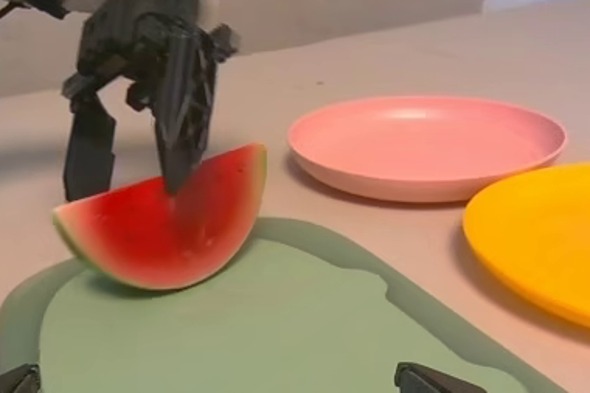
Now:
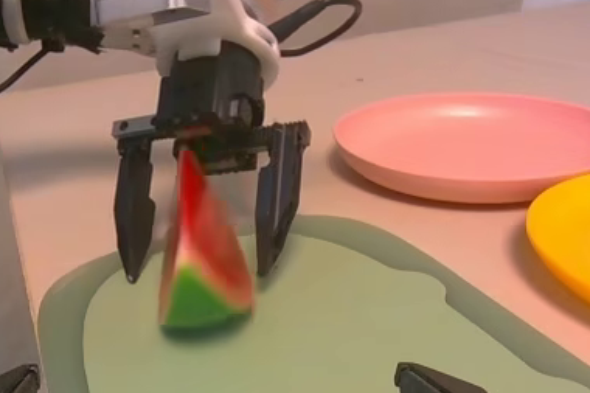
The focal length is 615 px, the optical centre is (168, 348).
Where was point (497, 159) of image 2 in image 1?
[442, 159]
